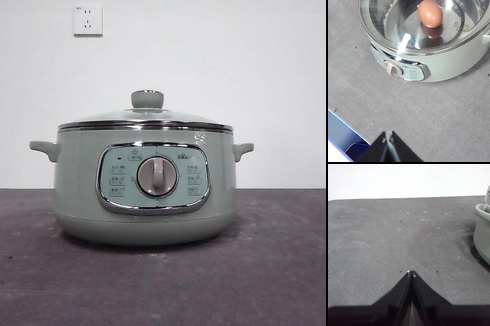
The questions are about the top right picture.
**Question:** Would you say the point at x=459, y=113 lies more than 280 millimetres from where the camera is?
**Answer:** yes

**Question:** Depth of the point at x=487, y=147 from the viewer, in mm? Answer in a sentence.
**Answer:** It's 410 millimetres away.

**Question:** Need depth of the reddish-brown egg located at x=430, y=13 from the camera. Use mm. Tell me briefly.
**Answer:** 437 millimetres from the camera.

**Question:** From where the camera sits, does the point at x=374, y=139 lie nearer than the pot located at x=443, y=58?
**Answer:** no

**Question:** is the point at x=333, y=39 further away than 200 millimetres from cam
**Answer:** yes

